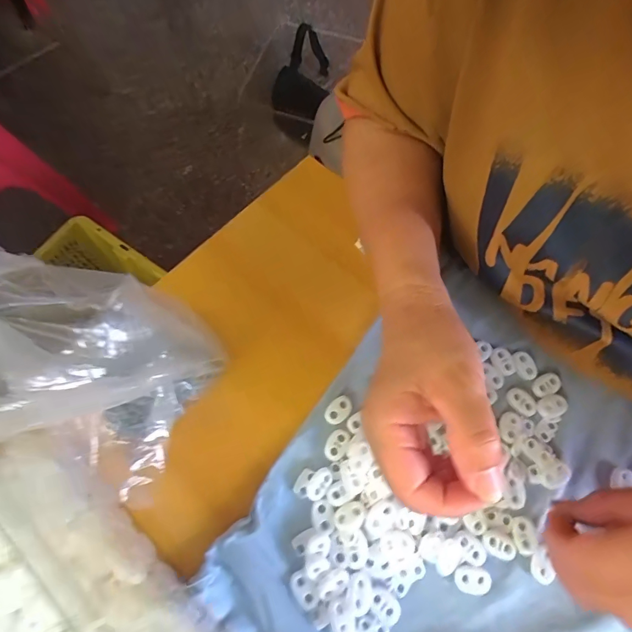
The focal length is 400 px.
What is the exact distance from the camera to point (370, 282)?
0.338 meters

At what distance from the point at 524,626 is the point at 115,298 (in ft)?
1.085

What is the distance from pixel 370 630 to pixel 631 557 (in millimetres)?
152

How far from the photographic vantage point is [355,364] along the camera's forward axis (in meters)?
0.310

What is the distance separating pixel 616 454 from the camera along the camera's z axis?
0.949 ft

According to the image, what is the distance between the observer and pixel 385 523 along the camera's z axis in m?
0.260

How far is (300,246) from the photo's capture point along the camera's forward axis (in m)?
0.355

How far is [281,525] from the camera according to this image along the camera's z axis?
0.876ft

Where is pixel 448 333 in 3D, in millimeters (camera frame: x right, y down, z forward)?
(71, 10, 215)

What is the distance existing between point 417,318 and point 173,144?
3.523ft

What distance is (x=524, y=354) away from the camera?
1.018ft

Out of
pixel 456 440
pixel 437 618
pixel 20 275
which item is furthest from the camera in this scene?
pixel 437 618

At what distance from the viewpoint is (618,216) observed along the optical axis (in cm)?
21.5

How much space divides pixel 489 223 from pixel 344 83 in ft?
0.607

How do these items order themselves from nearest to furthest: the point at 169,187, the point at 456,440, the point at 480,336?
the point at 456,440 → the point at 480,336 → the point at 169,187

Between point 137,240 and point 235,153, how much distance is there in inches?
13.79

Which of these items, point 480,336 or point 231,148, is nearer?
point 480,336

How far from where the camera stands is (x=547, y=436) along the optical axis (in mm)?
291

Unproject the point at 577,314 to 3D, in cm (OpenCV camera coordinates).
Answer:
(17.2, -0.1, 26.3)

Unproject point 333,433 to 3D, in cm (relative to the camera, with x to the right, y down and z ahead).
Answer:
(1.3, 8.5, 29.0)

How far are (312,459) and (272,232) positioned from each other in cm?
19.3

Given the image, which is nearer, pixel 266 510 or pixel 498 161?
pixel 498 161

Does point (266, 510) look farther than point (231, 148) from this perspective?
No
